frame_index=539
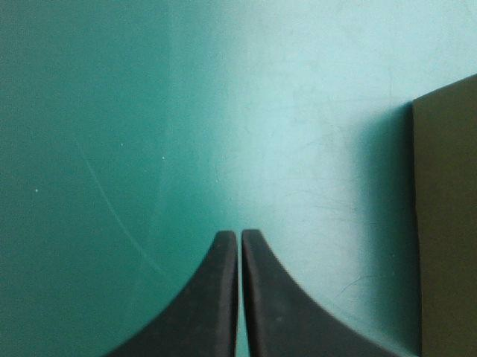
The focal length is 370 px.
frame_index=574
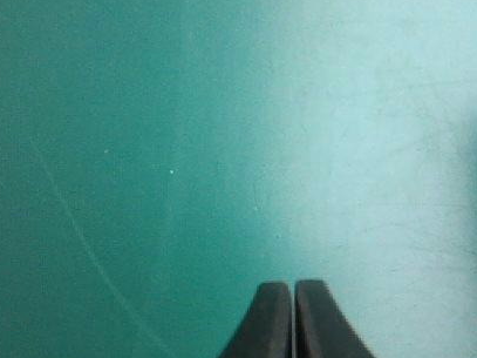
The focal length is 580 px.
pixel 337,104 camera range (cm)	26
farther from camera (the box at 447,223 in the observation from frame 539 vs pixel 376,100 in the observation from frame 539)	pixel 376,100 in the observation from frame 539
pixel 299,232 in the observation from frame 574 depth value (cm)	25
